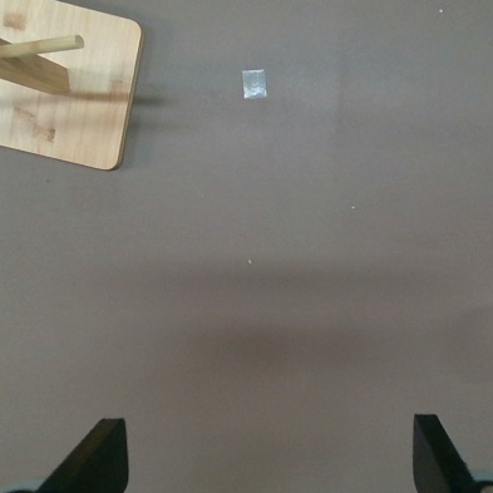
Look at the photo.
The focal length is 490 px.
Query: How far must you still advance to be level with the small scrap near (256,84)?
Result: Around 15.1 in to go.
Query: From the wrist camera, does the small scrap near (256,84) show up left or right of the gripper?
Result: Left.
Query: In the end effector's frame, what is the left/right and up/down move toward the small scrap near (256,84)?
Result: The gripper should go 1.6 in left and 8.0 in up.
